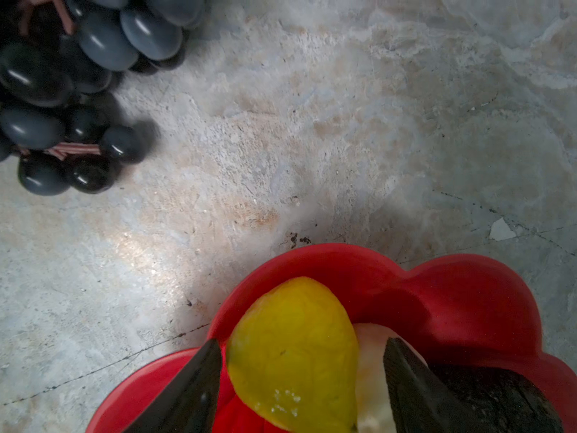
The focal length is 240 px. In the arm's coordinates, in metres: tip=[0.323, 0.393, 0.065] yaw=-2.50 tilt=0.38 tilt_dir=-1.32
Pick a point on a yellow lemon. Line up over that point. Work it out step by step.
Yellow lemon: at (291, 358)
Where the gripper would land: (300, 352)
Offset right in the picture ≈ -0.006 m
Offset up in the picture ≈ 0.009 m, after correcting for the viewing angle (in raw pixels, the point is below the landing spot)
Picture right, in the arm's axes = (cos(yaw), sin(yaw)) = (cos(-2.50), sin(-2.50)) = (-0.801, -0.598)
Picture up, in the arm's axes = (-sin(yaw), cos(yaw)) = (0.598, -0.801)
Move = offset right · picture right + offset up · picture up = -0.006 · (-0.801, -0.598) + 0.009 · (0.598, -0.801) = (0.010, -0.004) m
Target = tip + move = (0.323, 0.393) + (0.010, -0.004) = (0.333, 0.389) m
Length of the move = √(0.010² + (-0.004)²) = 0.011 m
Lined up to begin with (within 0.02 m)? 0.011 < 0.02, so yes
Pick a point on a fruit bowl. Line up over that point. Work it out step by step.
Fruit bowl: at (459, 305)
Where the gripper would land: (300, 352)
Offset right in the picture ≈ 0.088 m
Offset up in the picture ≈ 0.003 m
Picture right, in the arm's axes = (cos(yaw), sin(yaw)) = (cos(-2.50), sin(-2.50)) = (-0.801, -0.598)
Picture up, in the arm's axes = (-sin(yaw), cos(yaw)) = (0.598, -0.801)
Move = offset right · picture right + offset up · picture up = 0.088 · (-0.801, -0.598) + 0.003 · (0.598, -0.801) = (-0.069, -0.055) m
Target = tip + move = (0.323, 0.393) + (-0.069, -0.055) = (0.254, 0.338) m
Length of the move = √((-0.069)² + (-0.055)²) = 0.088 m
Lined up to begin with (within 0.02 m)? 0.088 ≥ 0.02, so no
